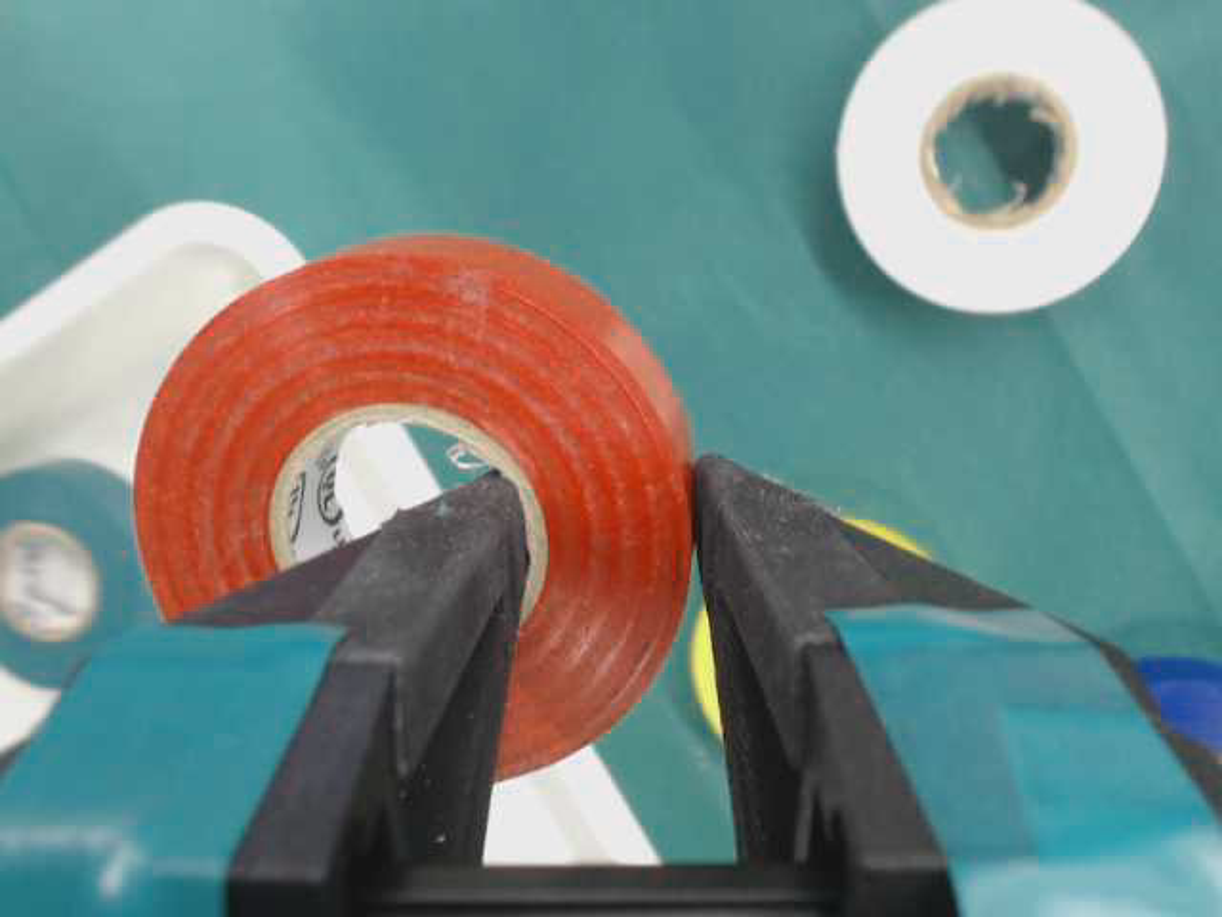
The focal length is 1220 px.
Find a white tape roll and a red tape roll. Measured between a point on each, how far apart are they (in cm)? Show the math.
White tape roll: at (1054, 56), depth ≈ 28.7 cm
Red tape roll: at (468, 329), depth ≈ 14.0 cm
Offset across the image ≈ 14.7 cm
Depth offset = 28.7 - 14.0 = 14.7 cm
Distance = √(offset across the image² + depth offset²) = √(14.7² + 14.7²) = 20.8 cm
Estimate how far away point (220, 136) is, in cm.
35.5
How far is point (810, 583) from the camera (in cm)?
10.4
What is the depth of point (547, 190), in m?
0.34
